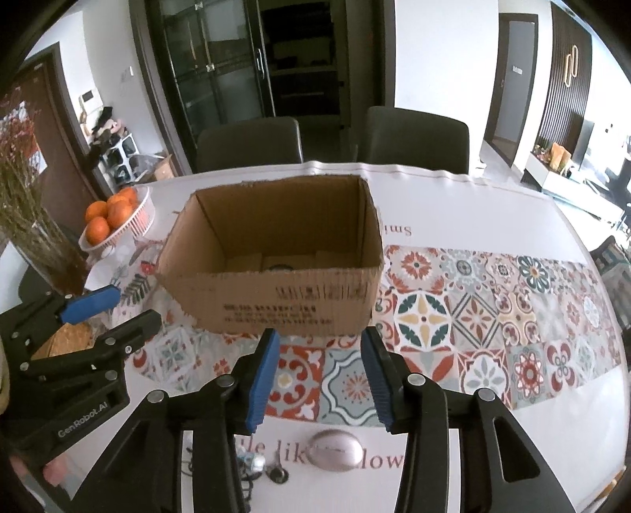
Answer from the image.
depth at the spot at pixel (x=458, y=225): 0.431 metres
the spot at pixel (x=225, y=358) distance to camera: 0.306 metres
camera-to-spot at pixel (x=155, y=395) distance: 0.062 metres
